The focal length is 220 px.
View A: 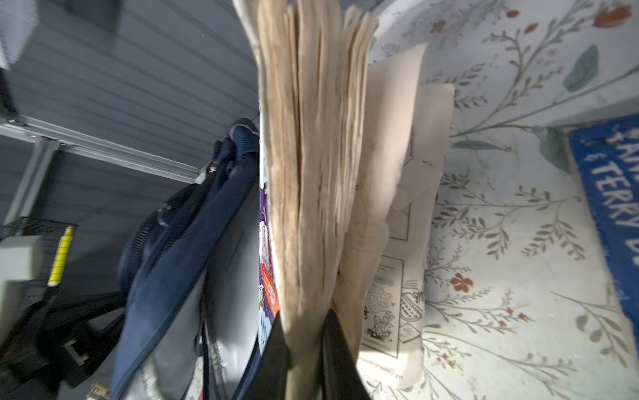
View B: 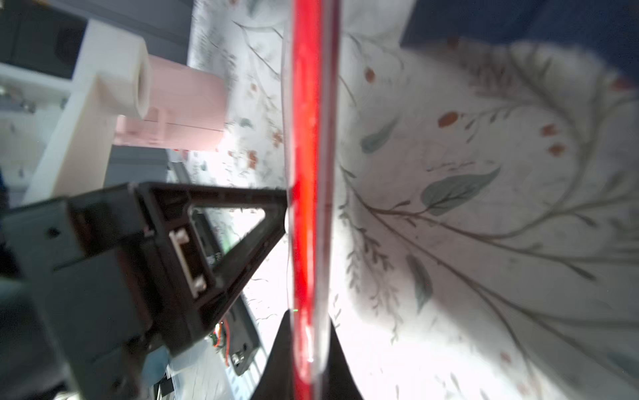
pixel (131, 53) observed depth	11.5 centimetres
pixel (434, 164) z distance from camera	10.2 centimetres
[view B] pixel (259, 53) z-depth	20.3 centimetres
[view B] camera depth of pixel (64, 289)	6.5 centimetres
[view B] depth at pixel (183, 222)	9.0 centimetres
